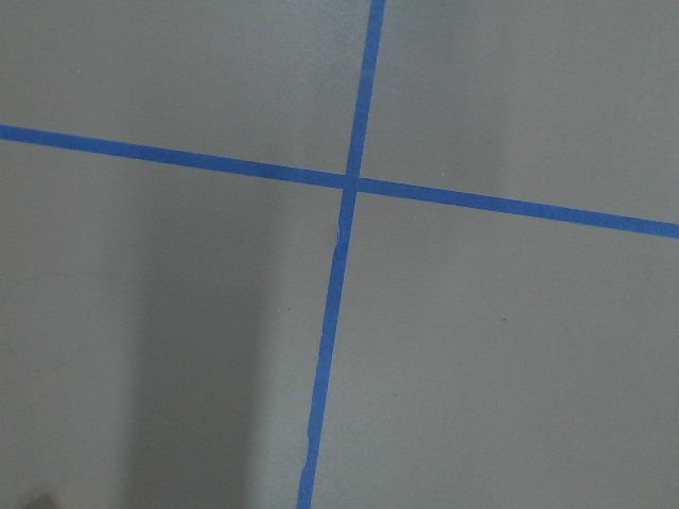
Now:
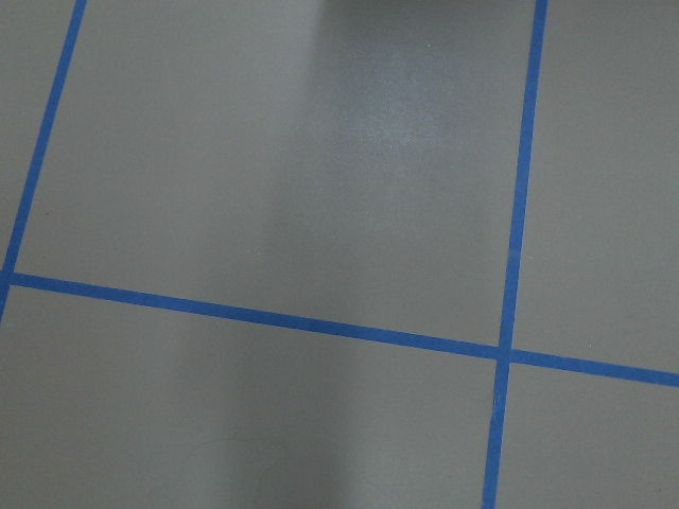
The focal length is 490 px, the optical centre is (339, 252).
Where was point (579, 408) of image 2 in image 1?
[427, 239]
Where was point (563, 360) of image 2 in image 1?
[413, 189]
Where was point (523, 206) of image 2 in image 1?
[379, 20]
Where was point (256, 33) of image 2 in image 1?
out of view
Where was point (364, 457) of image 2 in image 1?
[200, 290]
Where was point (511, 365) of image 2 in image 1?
[358, 194]
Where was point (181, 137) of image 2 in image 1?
out of view
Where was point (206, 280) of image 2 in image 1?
[20, 102]
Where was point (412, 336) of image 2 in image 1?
[252, 164]
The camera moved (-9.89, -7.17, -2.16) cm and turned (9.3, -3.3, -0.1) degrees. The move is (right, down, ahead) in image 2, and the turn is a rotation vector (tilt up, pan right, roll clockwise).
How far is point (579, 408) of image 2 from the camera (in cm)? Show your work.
In image 1: (427, 239)
Lens distortion: small
With the camera's turn undone = (427, 239) rotated by (-9.3, 3.3, 0.1) degrees = (457, 319)
Shift in x = 457 - 579 = -122 px
Pixels from centre = 457 - 339 = 118 px
Depth = (focal length * move right - pixels from centre * move ahead) / shift = (490 * (-9.89) - 118 * (-2.16)) / (-122) = (-4846.1 - (-254.88)) / (-122) = -4591.22 / (-122) = 37.6 cm
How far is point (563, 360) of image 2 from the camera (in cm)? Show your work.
In image 1: (413, 189)
Lens distortion: small
With the camera's turn undone = (413, 189) rotated by (-9.3, 3.3, 0.1) degrees = (442, 269)
Shift in x = 442 - 563 = -121 px
Pixels from centre = 442 - 339 = 103 px
Depth = (focal length * move right - pixels from centre * move ahead) / shift = (490 * (-9.89) - 103 * (-2.16)) / (-121) = (-4846.1 - (-222.48)) / (-121) = -4623.62 / (-121) = 38.2 cm
